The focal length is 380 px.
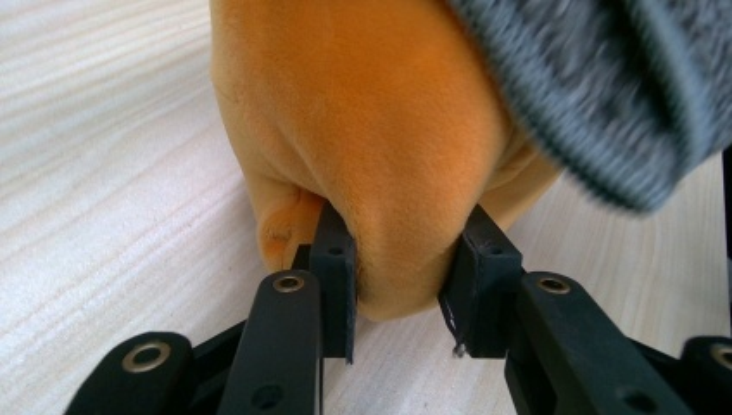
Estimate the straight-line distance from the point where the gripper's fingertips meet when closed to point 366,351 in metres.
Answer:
0.047

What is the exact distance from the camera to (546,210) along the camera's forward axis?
200 millimetres

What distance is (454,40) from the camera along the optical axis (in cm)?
7.9

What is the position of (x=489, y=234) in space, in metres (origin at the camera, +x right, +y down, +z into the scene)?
(0.027, 0.006, 0.081)

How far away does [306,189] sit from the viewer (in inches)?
3.83

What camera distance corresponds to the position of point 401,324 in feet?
0.458

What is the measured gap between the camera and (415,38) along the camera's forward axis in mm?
78

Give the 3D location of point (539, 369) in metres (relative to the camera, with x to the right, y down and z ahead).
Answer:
(0.030, 0.028, 0.065)

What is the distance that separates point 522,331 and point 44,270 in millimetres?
134

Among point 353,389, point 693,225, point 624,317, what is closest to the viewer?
point 353,389

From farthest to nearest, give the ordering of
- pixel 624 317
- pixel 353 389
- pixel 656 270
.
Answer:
pixel 656 270 → pixel 624 317 → pixel 353 389

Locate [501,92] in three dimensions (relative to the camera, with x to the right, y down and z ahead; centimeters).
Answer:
(3.0, -2.5, 8.1)

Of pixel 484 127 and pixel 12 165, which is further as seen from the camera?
pixel 12 165

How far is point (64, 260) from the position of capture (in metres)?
0.116

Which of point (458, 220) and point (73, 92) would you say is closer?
point (458, 220)

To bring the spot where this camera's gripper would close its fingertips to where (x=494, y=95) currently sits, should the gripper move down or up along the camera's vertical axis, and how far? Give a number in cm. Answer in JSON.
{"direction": "up", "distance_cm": 3.2}

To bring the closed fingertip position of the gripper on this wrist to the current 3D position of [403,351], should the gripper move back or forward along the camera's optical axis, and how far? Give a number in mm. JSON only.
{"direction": "forward", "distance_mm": 21}

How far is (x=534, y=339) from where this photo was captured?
62 millimetres

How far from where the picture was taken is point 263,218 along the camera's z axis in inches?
4.09

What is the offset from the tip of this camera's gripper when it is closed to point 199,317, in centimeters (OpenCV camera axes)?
(-6.3, 2.8, 0.6)

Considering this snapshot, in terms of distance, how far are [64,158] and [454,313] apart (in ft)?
0.473

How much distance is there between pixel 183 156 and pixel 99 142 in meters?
0.030

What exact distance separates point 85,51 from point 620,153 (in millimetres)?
203

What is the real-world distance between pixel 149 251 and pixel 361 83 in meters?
0.095

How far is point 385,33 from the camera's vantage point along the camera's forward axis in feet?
0.256

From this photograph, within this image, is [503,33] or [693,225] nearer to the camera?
[503,33]

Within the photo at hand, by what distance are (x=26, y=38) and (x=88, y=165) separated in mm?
72
